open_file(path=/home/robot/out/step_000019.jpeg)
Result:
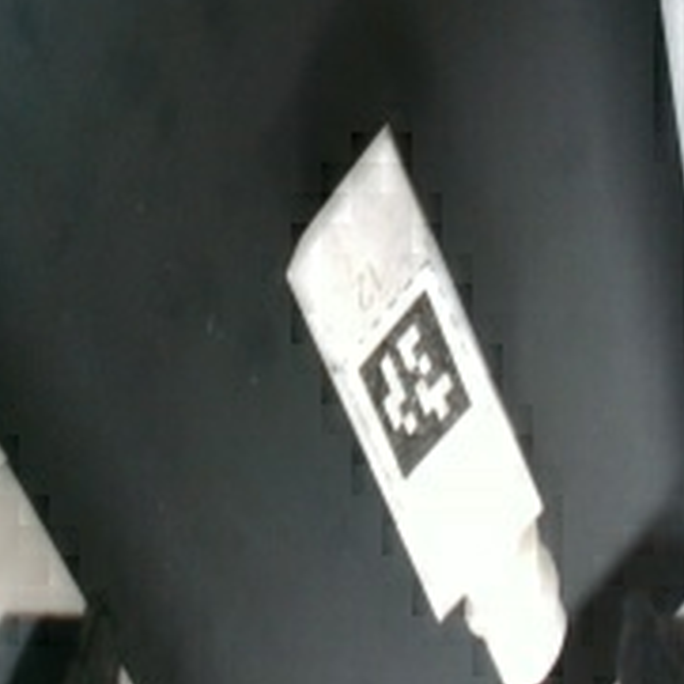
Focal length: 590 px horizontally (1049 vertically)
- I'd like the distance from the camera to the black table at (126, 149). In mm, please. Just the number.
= 167
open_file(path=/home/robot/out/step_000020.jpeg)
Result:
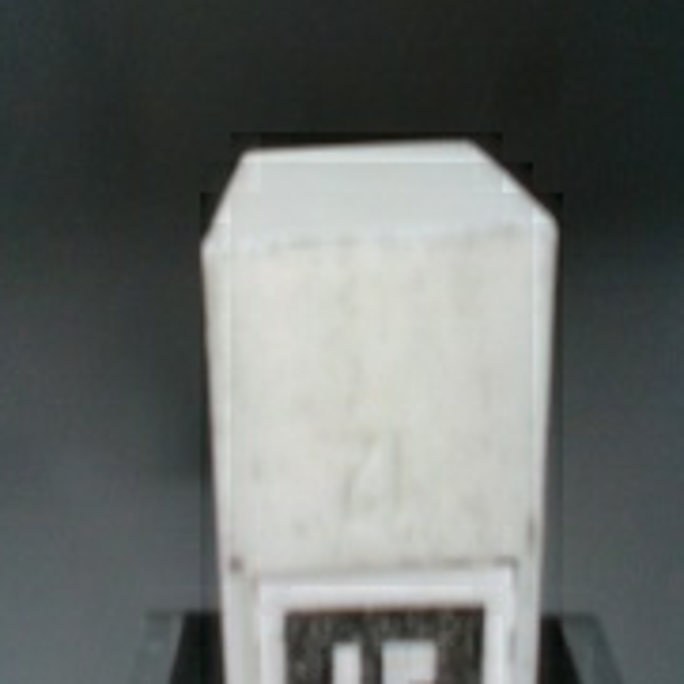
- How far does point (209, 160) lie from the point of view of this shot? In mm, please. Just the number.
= 93
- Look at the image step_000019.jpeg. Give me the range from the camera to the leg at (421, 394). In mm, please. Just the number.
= 142
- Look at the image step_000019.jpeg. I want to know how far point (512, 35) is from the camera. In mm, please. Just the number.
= 158
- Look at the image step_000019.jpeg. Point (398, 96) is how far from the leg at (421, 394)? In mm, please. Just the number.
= 48
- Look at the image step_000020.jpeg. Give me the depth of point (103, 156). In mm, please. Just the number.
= 92
